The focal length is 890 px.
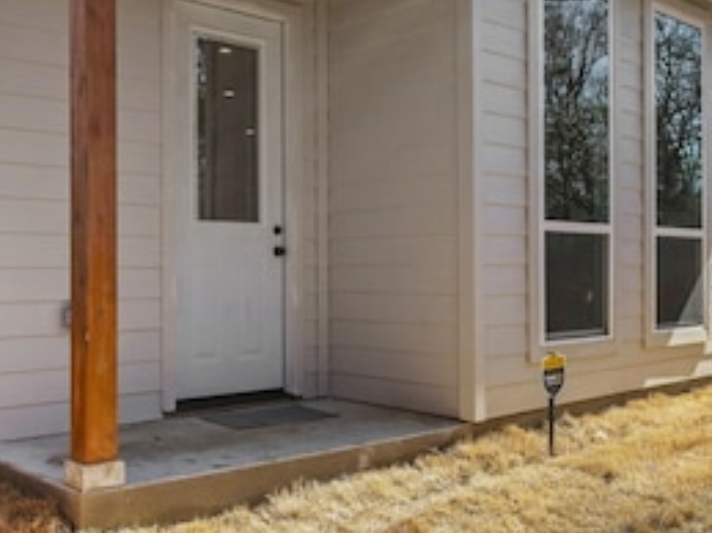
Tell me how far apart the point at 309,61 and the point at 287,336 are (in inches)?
63.1

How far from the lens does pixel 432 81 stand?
4.62 meters

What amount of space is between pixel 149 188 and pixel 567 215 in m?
2.32

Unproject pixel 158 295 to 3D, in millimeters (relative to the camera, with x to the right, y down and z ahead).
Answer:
(-995, 136, 4428)

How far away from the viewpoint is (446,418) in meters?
4.50

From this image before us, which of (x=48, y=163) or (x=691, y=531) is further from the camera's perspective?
(x=48, y=163)

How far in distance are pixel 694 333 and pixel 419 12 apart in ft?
9.77

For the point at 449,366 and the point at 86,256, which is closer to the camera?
the point at 86,256

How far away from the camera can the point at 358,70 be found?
5020 millimetres

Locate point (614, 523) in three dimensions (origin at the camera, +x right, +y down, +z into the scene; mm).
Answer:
(875, 866, 3211)

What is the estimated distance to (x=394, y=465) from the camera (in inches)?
155

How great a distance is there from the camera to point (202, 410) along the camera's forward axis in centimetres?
459

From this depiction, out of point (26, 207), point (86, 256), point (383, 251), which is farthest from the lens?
point (383, 251)

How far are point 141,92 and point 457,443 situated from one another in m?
2.30

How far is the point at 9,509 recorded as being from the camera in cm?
309

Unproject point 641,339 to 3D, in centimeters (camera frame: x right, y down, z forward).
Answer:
(174, 43, 565)

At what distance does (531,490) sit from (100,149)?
82.7 inches

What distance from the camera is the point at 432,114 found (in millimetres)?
4617

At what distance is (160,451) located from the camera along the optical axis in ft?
11.9

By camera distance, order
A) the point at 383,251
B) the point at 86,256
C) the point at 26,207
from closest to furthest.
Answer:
the point at 86,256 < the point at 26,207 < the point at 383,251

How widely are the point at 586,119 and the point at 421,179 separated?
118 centimetres

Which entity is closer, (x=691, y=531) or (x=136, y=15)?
(x=691, y=531)

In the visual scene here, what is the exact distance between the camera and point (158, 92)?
4449 millimetres
